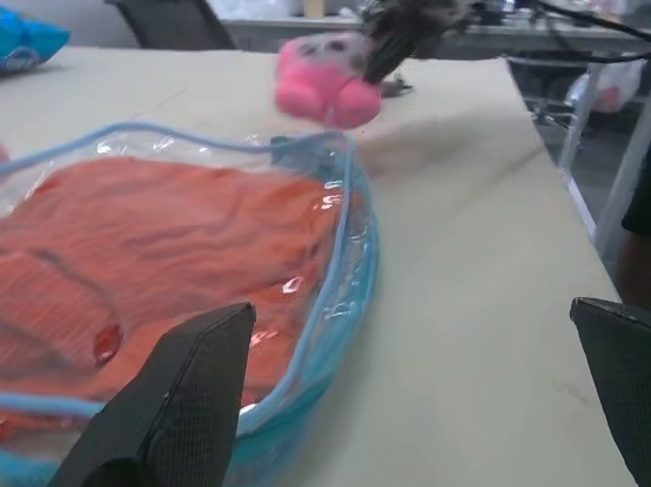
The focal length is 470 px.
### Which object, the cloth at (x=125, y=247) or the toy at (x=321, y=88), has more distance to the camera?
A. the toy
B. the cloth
A. the toy

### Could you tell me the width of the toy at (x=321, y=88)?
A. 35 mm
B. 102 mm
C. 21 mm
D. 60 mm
D. 60 mm

